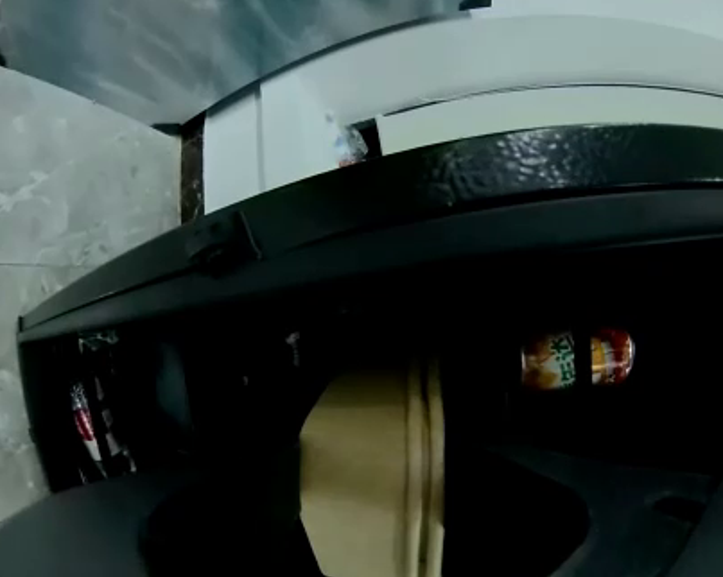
- For the surface at 607,343 and the surface at 546,104, whose distance to the camera is larger?
= surface at 546,104
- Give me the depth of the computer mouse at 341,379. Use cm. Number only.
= not in the image
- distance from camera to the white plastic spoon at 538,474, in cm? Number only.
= white plastic spoon not visible
- Depth estimate for the can at 573,359, please. Use cm. Number only.
= 21.7
- Depth reading at the surface at 555,103, in cm? Number only.
= 54.9
